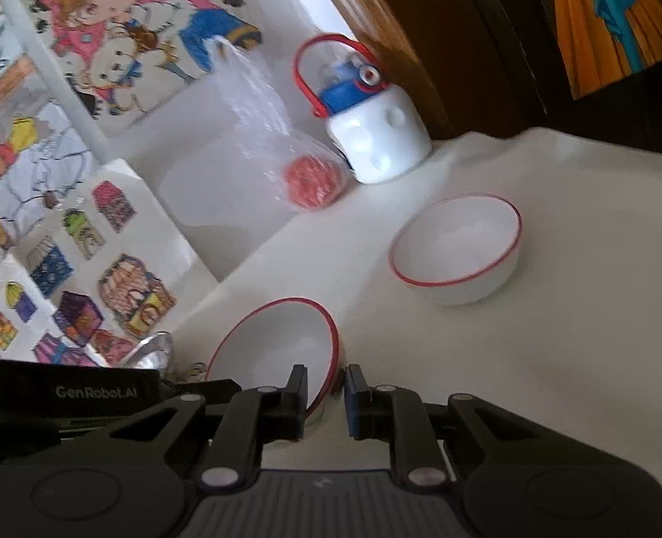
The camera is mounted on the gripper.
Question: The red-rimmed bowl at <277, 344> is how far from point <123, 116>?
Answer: It's about 14.1 inches.

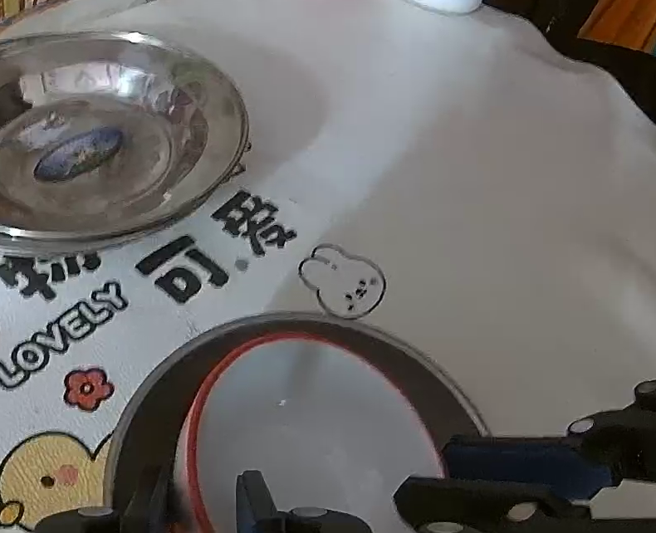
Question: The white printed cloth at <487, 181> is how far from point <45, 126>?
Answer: It's about 10.2 inches.

